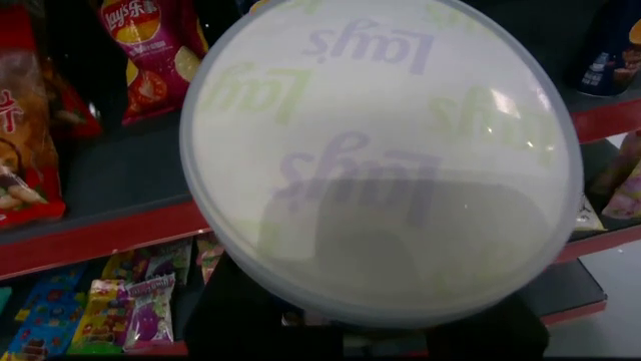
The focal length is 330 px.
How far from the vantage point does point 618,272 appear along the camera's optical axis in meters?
1.141

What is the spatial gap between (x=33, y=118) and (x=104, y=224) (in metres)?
0.175

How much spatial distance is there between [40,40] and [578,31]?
2.515 feet

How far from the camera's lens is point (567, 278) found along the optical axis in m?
1.064

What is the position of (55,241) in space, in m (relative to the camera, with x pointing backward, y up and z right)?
(-0.360, -0.060, -0.295)

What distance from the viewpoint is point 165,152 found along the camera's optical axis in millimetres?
416

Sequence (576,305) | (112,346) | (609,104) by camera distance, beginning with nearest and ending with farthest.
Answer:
1. (609,104)
2. (112,346)
3. (576,305)

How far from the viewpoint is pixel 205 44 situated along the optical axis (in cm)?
48.7

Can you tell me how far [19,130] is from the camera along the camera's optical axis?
380 mm

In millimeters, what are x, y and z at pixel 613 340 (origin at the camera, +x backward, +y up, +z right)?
(-1031, -483, 925)

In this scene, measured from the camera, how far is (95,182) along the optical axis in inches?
15.71

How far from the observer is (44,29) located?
45.1 cm

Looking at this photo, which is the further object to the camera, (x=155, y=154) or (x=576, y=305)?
(x=576, y=305)

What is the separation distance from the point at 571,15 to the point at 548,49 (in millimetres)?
118

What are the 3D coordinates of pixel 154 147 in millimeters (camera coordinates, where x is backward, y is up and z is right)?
(-427, 52, -219)

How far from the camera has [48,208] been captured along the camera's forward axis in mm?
366

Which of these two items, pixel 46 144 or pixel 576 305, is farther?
pixel 576 305

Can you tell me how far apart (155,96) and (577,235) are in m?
0.861

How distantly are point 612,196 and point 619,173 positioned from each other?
5.4cm

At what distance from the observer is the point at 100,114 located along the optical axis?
0.484 meters

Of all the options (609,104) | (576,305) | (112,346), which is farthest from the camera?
(576,305)

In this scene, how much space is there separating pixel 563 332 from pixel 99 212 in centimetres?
131.5

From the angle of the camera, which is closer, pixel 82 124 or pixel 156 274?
pixel 82 124
